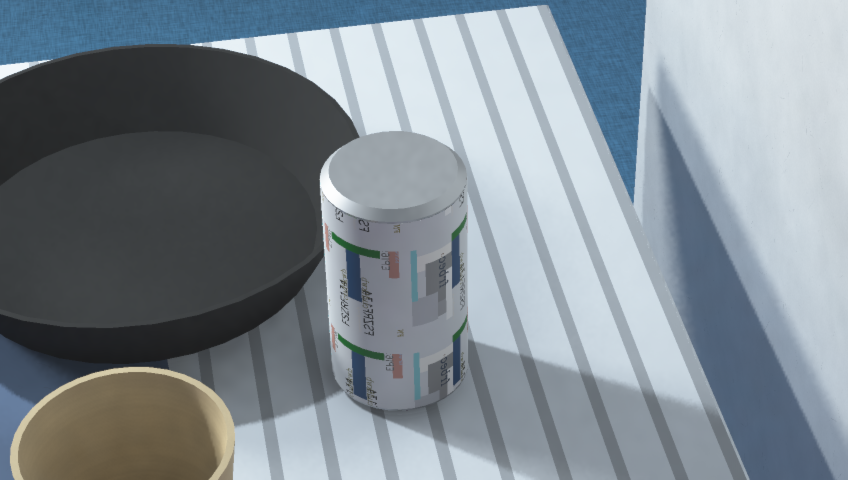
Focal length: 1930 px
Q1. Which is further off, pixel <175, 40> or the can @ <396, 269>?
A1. It would be pixel <175, 40>.

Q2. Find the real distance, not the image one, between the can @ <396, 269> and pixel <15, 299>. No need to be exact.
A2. My estimate is 0.23 m.

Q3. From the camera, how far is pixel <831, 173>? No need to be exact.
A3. That's 0.92 m.

